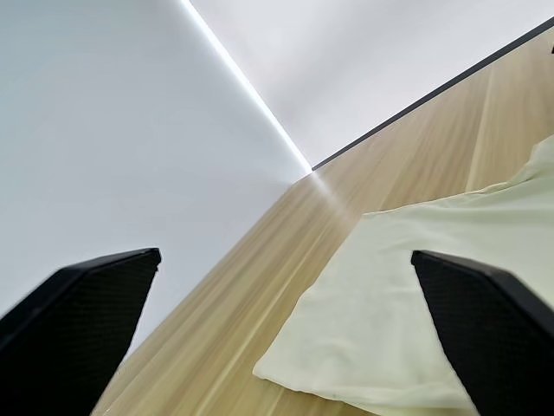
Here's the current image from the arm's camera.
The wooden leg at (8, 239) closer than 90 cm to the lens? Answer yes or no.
No wooden leg visible.

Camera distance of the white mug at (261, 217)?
Not visible.

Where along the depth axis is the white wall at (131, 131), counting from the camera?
Approx. 70.7 cm.

